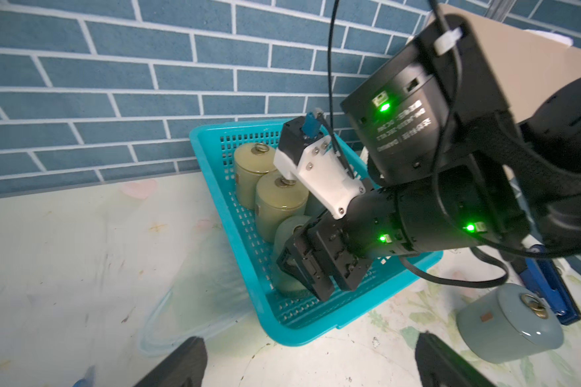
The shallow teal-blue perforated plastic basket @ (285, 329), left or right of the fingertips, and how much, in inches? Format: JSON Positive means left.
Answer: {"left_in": 0.9}
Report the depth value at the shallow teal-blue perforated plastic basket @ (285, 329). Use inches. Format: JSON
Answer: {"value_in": 7.7}
